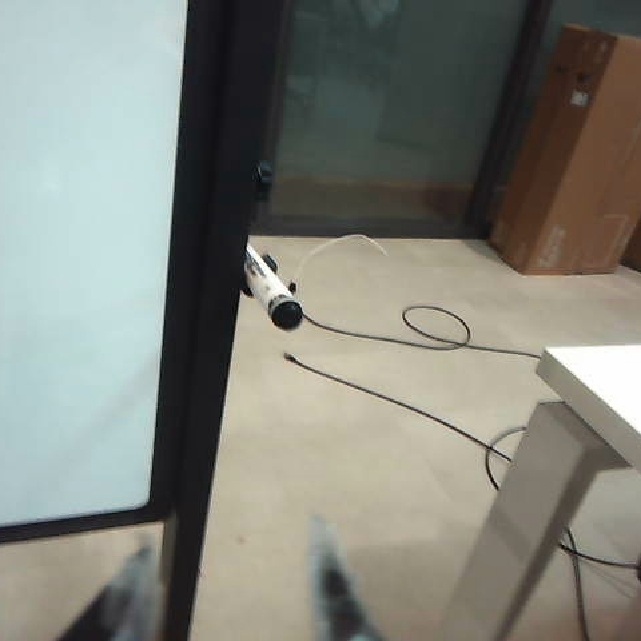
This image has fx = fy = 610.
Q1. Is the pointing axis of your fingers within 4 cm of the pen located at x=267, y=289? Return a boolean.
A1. false

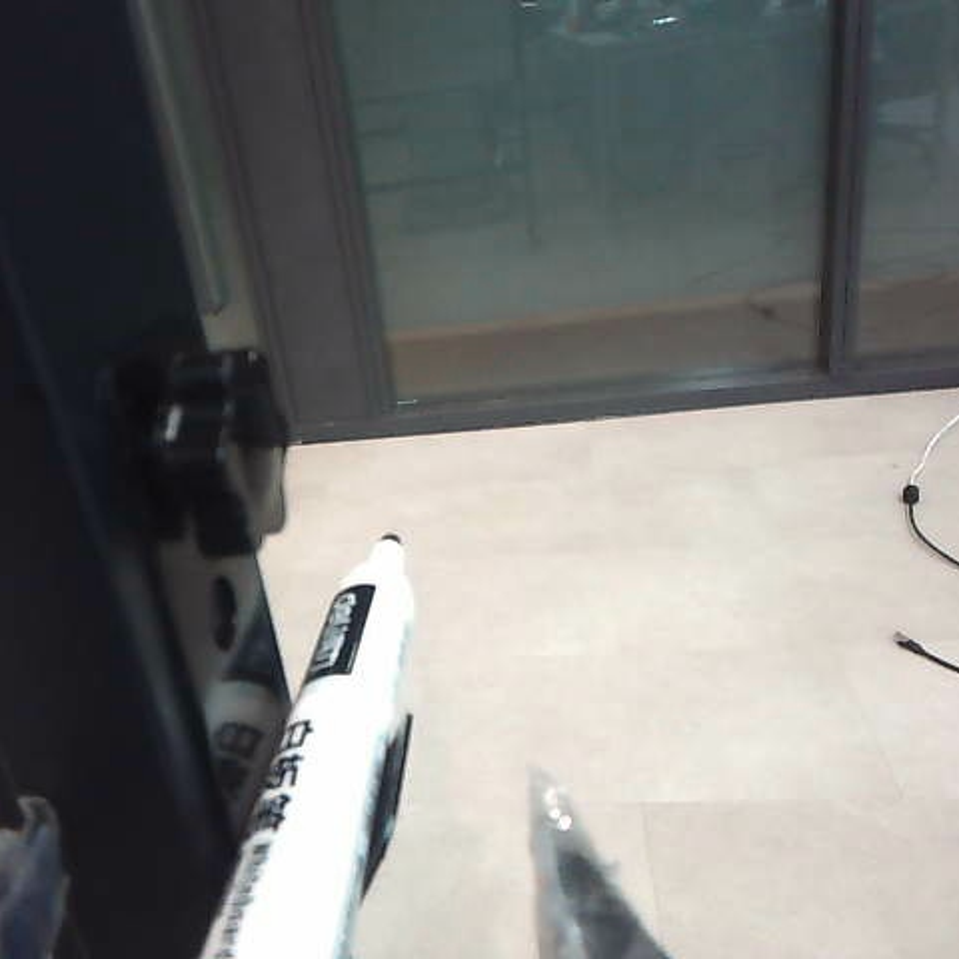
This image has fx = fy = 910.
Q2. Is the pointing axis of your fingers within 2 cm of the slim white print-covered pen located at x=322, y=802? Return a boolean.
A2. true

